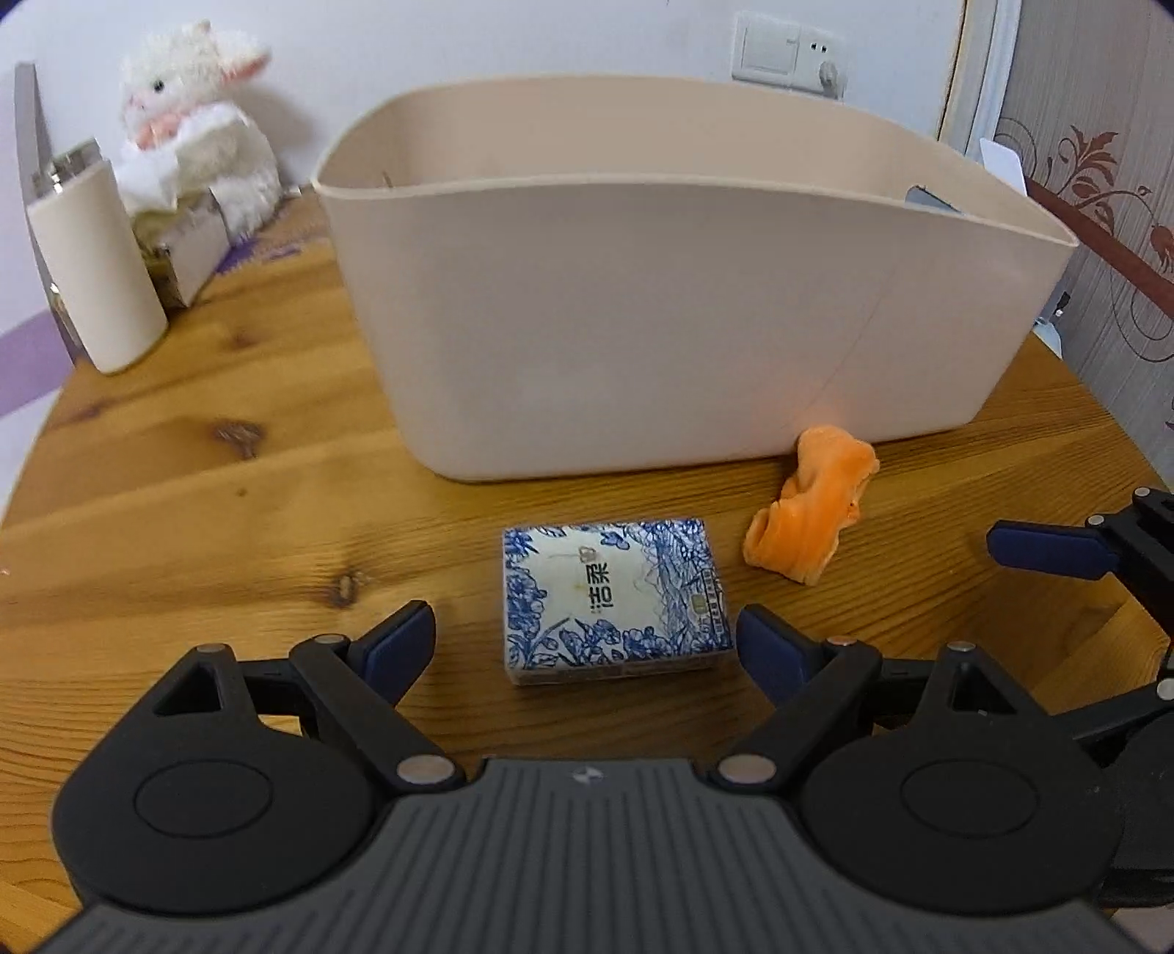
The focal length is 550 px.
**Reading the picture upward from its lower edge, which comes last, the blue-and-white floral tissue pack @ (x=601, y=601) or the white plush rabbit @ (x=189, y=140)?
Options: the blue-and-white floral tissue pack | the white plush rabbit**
the white plush rabbit

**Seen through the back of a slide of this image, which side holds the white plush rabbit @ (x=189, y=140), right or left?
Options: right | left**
right

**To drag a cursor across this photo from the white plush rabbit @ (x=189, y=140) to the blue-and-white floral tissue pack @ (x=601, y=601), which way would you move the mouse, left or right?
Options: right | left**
right

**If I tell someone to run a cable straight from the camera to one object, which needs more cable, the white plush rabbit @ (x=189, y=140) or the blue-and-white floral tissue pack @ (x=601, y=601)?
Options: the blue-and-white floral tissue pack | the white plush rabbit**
the white plush rabbit

